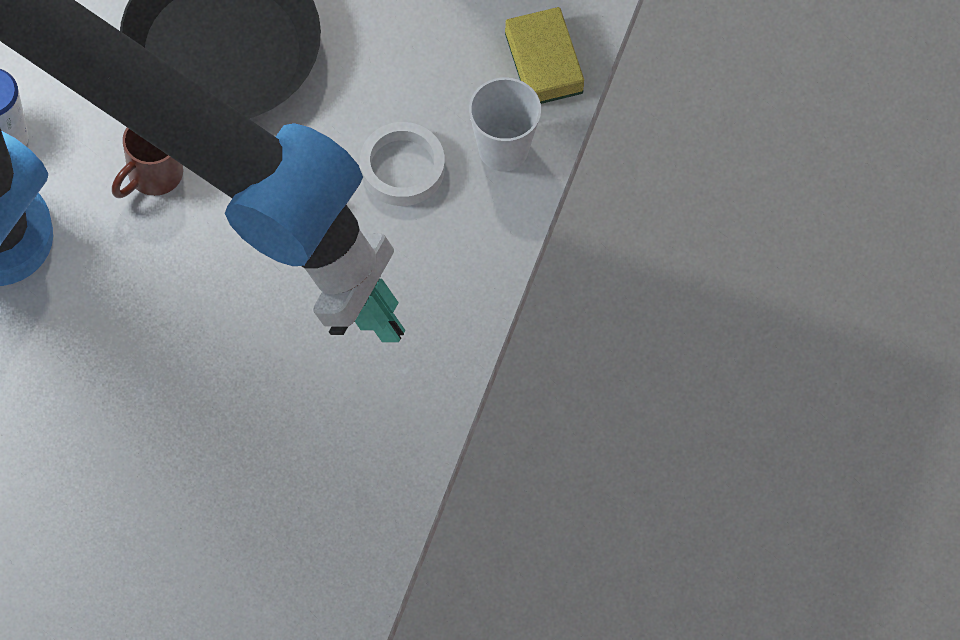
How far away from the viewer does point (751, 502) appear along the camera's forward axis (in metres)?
4.972

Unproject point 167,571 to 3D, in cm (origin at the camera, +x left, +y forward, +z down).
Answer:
(35.1, 403.1, 28.2)

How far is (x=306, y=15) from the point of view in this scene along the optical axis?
430.5cm

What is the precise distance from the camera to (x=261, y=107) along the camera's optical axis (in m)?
4.280

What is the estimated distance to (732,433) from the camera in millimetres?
5016

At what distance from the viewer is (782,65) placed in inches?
207.39

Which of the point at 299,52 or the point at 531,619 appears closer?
the point at 299,52

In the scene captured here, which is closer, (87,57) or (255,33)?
(87,57)

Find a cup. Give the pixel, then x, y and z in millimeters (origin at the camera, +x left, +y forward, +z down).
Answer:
[504, 121], at (-29, 4260, -236)

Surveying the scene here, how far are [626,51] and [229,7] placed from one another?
3.511 ft

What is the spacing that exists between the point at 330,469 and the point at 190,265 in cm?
30.8

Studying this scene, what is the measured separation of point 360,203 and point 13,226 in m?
0.415

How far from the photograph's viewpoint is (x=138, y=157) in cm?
425.0

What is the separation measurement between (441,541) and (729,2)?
95.6cm

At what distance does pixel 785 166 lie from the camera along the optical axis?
204.58 inches

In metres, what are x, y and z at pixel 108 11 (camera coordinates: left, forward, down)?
(0.449, 4.339, -0.373)

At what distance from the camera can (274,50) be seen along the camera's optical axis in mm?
4314

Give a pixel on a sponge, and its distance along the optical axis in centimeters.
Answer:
(545, 54), 428.2 centimeters
